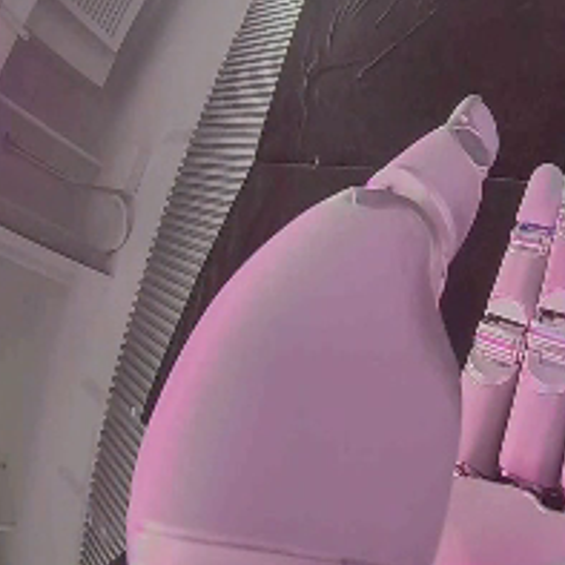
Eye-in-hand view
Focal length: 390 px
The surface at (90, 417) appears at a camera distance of 1.57 m.
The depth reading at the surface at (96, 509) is 1.45 m.
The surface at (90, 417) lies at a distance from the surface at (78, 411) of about 0.10 m.
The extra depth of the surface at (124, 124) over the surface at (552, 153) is 1.19 m.
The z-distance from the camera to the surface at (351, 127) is 0.97 m.
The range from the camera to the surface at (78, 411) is 1.63 m.
